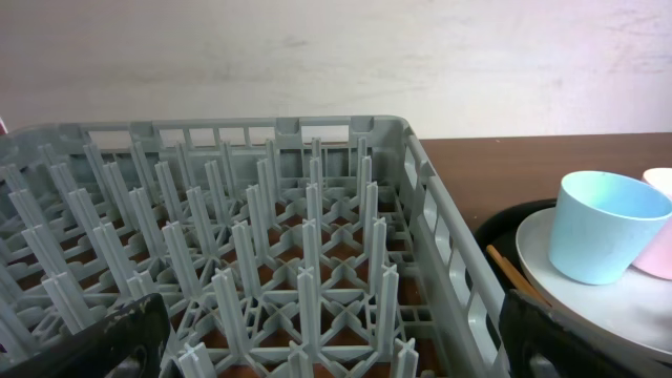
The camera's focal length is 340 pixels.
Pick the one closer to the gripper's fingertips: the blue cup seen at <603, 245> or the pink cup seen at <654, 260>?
the blue cup
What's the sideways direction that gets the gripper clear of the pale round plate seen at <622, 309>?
left
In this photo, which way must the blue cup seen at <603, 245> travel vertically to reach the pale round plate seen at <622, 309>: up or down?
down
